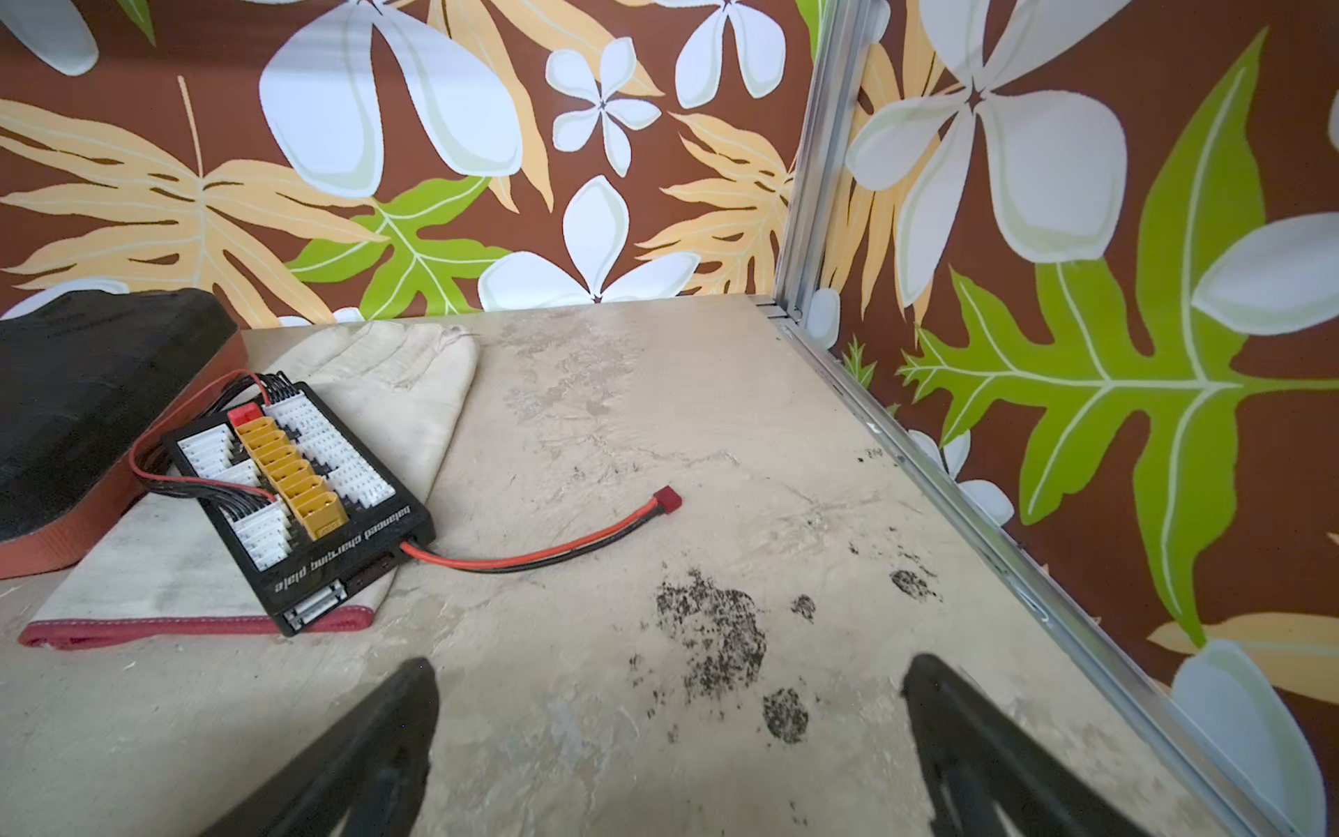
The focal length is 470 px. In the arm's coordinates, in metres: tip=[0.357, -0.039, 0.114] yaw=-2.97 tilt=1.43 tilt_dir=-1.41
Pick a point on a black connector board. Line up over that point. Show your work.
Black connector board: at (304, 573)
Going straight down, the gripper lands: below the image
Gap right in the image ≈ -0.148 m
Gap up in the image ≈ 0.079 m
Image right, in the arm's axes = (cos(yaw), sin(yaw)) = (cos(-2.97), sin(-2.97)) = (-0.985, -0.171)
Image up, in the arm's axes = (-sin(yaw), cos(yaw)) = (0.171, -0.985)
Move = gap right × image right + gap up × image up = -0.148 × (-0.985, -0.171) + 0.079 × (0.171, -0.985) = (0.159, -0.053) m
Goal = tip + move = (0.357, -0.039) + (0.159, -0.053) = (0.516, -0.092) m
Distance to move = √(0.159² + (-0.053)²) = 0.168 m
Lined up before moving (within 0.02 m)? 0.168 ≥ 0.02, so no
